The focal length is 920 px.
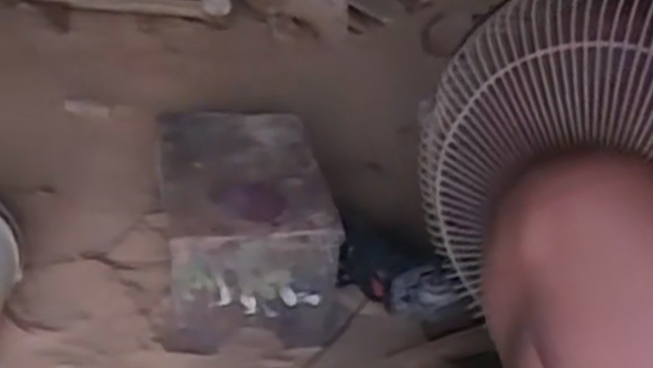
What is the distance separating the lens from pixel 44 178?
1291 millimetres

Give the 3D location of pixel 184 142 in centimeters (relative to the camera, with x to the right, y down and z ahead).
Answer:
(-18.0, -5.3, 115.4)

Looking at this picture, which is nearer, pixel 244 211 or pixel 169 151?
pixel 244 211

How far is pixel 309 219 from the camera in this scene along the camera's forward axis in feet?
3.40

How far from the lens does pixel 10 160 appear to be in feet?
4.34

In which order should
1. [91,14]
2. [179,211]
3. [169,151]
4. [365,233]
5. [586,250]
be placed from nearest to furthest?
1. [586,250]
2. [179,211]
3. [169,151]
4. [365,233]
5. [91,14]

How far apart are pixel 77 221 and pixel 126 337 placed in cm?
23.6

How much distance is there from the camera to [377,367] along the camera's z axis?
3.531ft

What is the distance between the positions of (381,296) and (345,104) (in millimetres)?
739

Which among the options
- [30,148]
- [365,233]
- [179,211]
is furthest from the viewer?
[30,148]

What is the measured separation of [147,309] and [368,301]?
0.915 ft

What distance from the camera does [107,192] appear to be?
4.359ft

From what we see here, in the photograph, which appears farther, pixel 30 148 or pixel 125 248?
pixel 30 148

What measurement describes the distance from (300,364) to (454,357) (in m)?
0.18

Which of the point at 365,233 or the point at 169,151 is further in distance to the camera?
the point at 365,233

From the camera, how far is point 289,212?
1039mm

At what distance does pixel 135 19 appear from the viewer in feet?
5.63

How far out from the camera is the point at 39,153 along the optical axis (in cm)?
136.7

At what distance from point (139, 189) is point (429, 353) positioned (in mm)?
519

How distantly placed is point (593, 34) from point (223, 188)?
553mm

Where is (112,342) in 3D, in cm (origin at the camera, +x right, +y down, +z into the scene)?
(-25.2, 18.7, 107.1)

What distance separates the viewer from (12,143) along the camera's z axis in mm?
1396

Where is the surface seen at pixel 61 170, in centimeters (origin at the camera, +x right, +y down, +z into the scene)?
(-39.2, -2.0, 134.0)
